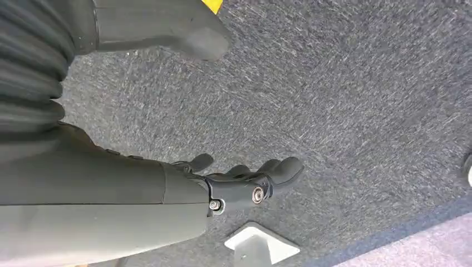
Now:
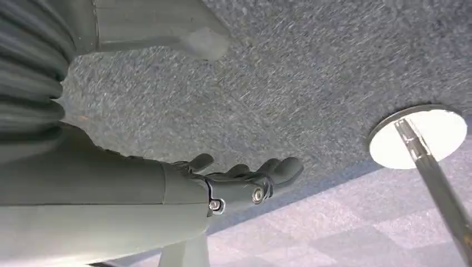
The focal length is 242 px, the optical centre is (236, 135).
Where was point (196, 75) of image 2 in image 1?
[252, 121]
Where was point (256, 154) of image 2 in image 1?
[322, 195]
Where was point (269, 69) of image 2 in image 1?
[326, 105]
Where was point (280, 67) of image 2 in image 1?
[339, 101]
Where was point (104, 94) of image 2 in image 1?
[169, 148]
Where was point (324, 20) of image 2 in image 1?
[382, 46]
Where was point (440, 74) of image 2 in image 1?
out of view
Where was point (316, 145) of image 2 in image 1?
[394, 180]
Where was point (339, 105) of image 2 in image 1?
[416, 133]
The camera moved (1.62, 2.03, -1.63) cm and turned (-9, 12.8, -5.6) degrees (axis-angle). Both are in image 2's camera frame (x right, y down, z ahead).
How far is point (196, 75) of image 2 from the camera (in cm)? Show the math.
Same point in image 1: (252, 121)
Lens distortion: small
Corrected for the turn = (252, 121) rotated by (9, -12.8, 5.6) degrees = (201, 81)
Disparity in y = 81 − 75 = 6 px, too small to triangulate
Estimated depth ≈ 78.1 cm
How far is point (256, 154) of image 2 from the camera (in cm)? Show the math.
Same point in image 1: (322, 195)
Lens distortion: small
Corrected for the turn = (322, 195) rotated by (9, -12.8, 5.6) degrees = (259, 159)
Disparity in y = 159 − 154 = 5 px, too small to triangulate
Estimated depth ≈ 101.1 cm
